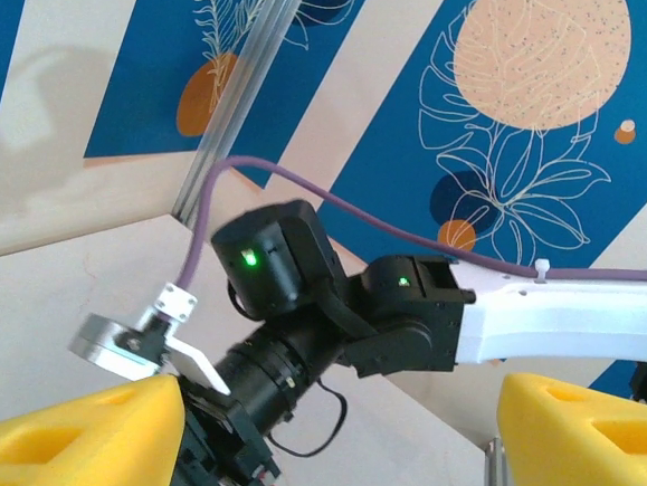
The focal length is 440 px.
Question: What depth would a depth sensor at the camera report for the spot at pixel (92, 187)?
A. 50.4 inches
B. 25.4 inches
C. 35.8 inches
Answer: B. 25.4 inches

Question: Of the spot at pixel (165, 397) and the spot at pixel (467, 197), which is a longer way from the camera?
A. the spot at pixel (467, 197)
B. the spot at pixel (165, 397)
Answer: A. the spot at pixel (467, 197)

Question: depth from camera for the spot at pixel (126, 146)
A. 25.8 inches
B. 13.1 inches
Answer: A. 25.8 inches

Question: whats closer to the camera the spot at pixel (603, 318) or the spot at pixel (603, 175)
A. the spot at pixel (603, 318)
B. the spot at pixel (603, 175)
Answer: A. the spot at pixel (603, 318)

Question: Taking depth into account, what's the distance between the spot at pixel (467, 197) and the spot at pixel (92, 187)?
A. 34.5 inches
B. 52.3 inches
C. 22.8 inches
Answer: C. 22.8 inches

Question: How far away does the spot at pixel (235, 314) sit from the point where this was shot?
A. 7.0 inches
B. 27.4 inches
C. 13.8 inches
D. 54.3 inches
Answer: B. 27.4 inches

